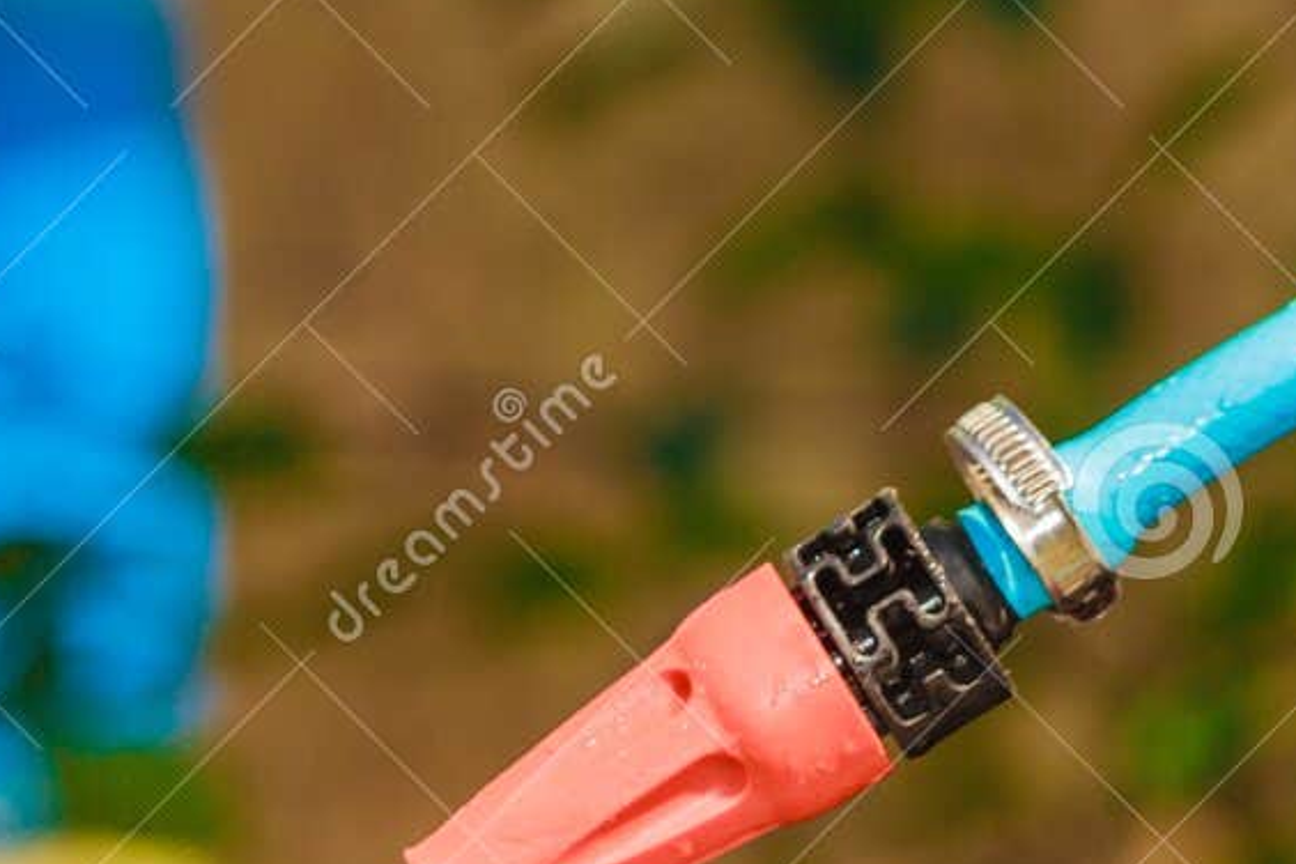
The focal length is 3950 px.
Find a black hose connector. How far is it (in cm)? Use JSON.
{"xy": [906, 619], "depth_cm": 47.7}
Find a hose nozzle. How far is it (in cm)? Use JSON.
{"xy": [734, 729], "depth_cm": 47.2}
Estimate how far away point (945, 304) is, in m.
0.69
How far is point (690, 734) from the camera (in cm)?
47.4
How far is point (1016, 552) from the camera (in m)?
0.49
